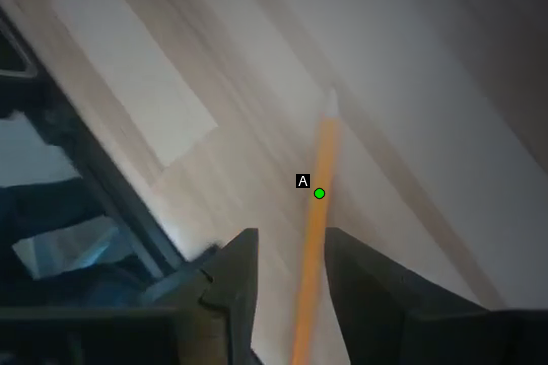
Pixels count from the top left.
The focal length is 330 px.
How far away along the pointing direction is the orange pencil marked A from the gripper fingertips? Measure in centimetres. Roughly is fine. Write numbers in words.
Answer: Three centimetres
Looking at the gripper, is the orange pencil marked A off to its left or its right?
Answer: Right
